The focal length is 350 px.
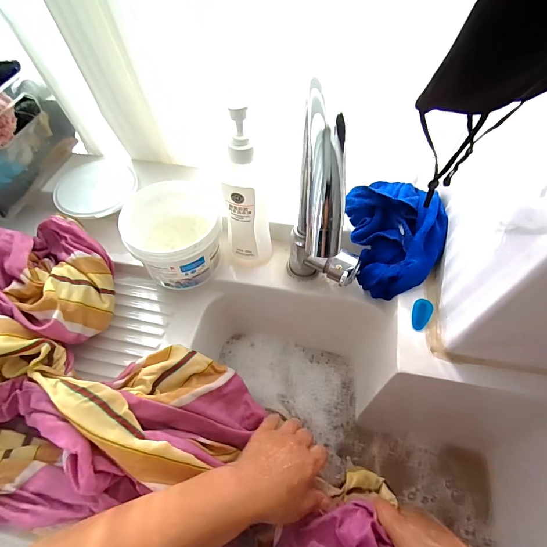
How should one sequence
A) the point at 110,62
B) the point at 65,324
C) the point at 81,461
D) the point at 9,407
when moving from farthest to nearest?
1. the point at 110,62
2. the point at 65,324
3. the point at 9,407
4. the point at 81,461

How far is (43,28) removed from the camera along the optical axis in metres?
0.452

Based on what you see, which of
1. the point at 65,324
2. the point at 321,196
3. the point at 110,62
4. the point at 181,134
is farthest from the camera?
the point at 181,134

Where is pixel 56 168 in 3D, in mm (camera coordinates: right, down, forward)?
(-357, -173, 568)

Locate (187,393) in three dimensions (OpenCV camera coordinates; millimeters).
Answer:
(-95, 133, 383)

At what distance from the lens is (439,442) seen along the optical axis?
1.656 feet

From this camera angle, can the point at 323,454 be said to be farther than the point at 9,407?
Yes

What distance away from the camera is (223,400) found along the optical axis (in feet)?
1.386

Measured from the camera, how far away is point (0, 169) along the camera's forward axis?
0.481m

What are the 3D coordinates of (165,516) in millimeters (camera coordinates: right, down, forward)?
(-88, 197, 281)

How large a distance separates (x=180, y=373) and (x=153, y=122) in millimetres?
368

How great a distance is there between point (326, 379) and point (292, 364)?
0.055m

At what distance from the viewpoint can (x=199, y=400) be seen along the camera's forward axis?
1.288ft

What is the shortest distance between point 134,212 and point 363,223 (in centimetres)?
30.6

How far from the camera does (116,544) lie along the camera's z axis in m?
0.253

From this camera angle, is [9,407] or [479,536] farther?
[479,536]

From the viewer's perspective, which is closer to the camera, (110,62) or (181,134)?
(110,62)

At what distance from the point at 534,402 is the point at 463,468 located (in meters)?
0.140

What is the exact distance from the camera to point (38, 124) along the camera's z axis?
0.546 metres

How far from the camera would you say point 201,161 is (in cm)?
58.1

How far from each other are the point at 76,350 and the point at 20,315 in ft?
0.270

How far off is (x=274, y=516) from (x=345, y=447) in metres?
0.201

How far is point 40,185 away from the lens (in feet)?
1.788
